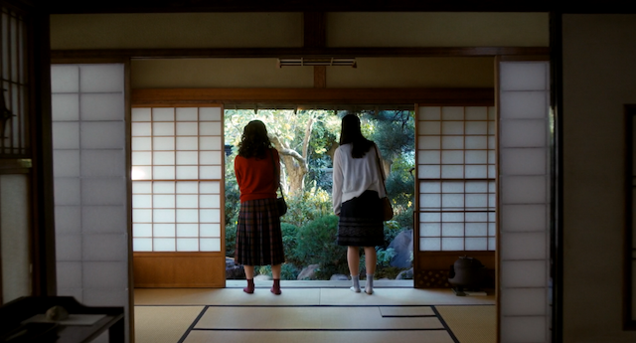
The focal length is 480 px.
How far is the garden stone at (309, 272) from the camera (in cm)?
648.8
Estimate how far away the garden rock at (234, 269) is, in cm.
609.4
